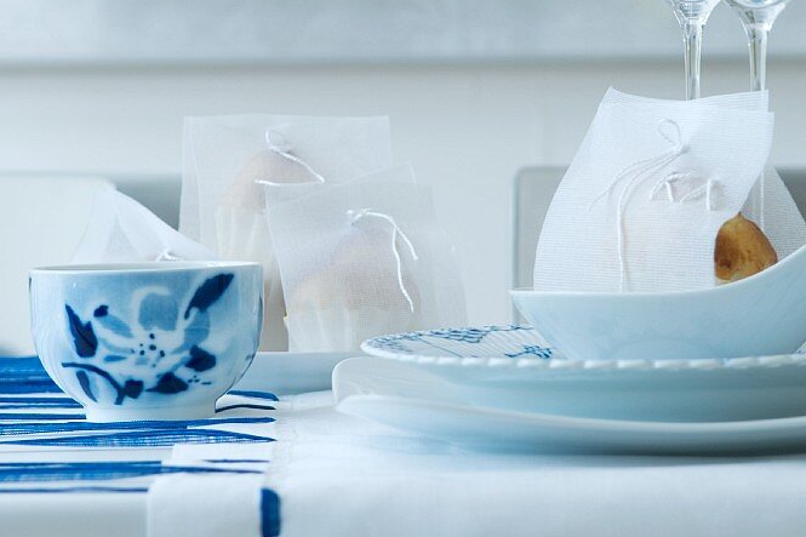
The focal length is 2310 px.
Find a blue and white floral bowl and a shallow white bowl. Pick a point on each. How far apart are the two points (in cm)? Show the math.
Blue and white floral bowl: pixel (146, 333), depth ≈ 96.1 cm
Shallow white bowl: pixel (697, 314), depth ≈ 88.5 cm
Difference across the image ≈ 22.0 cm
Depth difference = 96.1 − 88.5 = 7.6 cm
Straight-line distance = √(difference across the image² + depth difference²) = √(22.0² + 7.6²) = 23.3 cm
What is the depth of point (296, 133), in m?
1.298
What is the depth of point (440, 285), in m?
1.183
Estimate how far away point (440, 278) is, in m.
1.183
